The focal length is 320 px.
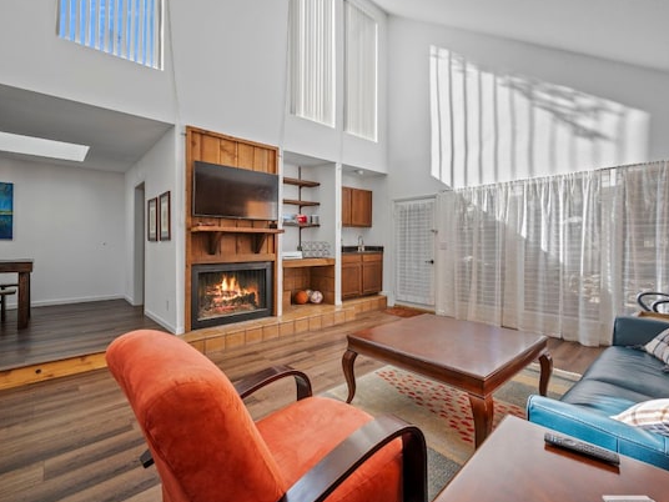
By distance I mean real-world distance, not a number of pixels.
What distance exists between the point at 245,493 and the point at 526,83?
17.5 ft

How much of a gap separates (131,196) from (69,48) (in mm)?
3067

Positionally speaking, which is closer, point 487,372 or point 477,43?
point 487,372

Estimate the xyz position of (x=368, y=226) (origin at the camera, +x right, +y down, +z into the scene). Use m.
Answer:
(0.72, -0.49, 6.36)

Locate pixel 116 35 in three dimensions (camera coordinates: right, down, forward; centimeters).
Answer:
(-220, -220, 339)

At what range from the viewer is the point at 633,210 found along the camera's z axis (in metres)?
3.35

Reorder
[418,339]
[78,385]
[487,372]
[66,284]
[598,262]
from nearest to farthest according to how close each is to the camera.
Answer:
[487,372] < [418,339] < [78,385] < [598,262] < [66,284]

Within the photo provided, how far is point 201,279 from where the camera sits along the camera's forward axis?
4.03 m

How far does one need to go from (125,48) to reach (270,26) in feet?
6.19

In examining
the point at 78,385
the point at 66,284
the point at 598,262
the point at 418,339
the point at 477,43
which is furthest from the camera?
the point at 66,284

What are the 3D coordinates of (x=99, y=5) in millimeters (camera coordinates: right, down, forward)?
(-2296, -2415, 3277)

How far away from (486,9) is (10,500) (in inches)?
228

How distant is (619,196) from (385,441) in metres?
4.15

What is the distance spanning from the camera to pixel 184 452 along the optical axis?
715mm

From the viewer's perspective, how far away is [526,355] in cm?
207

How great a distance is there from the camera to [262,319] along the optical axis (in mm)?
4425

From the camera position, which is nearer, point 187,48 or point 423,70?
point 187,48

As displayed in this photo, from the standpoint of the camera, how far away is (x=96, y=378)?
3.01 m

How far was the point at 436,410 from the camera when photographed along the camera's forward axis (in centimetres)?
233

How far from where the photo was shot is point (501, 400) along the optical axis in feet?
7.98

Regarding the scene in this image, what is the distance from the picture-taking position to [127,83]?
3.40 m

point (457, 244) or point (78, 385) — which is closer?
point (78, 385)

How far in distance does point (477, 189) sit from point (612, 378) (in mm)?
3492
